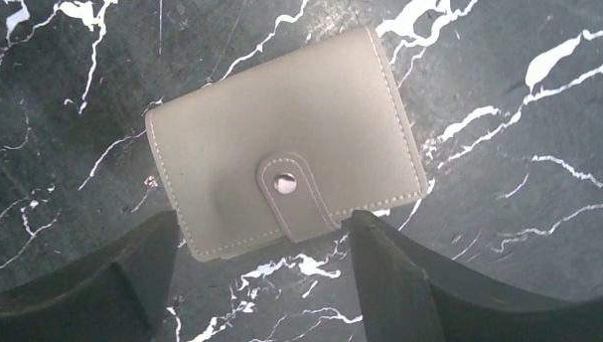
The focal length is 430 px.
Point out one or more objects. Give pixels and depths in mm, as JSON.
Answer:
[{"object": "bench", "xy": [541, 20], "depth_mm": 188}, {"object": "card holder", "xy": [284, 140], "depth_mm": 175}]

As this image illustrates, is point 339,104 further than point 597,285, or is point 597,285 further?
point 597,285

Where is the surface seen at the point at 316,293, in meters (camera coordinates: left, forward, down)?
(-0.007, 0.217, 0.061)

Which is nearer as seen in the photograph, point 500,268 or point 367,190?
point 367,190

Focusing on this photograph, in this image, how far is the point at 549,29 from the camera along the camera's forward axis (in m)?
0.189

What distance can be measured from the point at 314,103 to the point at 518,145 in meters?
0.096

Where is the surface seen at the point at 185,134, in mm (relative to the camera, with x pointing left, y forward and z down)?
(49, 179, -15)

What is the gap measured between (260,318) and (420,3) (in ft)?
0.550

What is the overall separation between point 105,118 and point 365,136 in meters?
0.125

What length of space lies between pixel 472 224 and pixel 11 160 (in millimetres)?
230

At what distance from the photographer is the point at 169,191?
0.595ft

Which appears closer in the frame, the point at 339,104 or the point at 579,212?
the point at 339,104

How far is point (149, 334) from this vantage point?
0.110 metres

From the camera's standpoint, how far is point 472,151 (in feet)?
0.657

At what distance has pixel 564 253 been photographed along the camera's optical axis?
0.683 ft

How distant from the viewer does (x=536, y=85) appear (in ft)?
0.635

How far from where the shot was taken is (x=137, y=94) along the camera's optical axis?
200mm

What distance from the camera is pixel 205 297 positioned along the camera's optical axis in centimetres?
22.0
